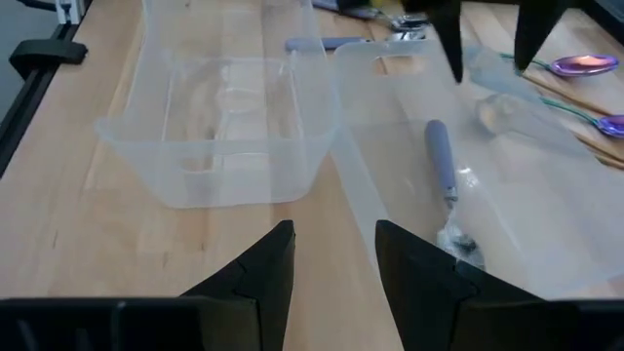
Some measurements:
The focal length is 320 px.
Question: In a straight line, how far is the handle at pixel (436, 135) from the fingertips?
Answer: approx. 23.2cm

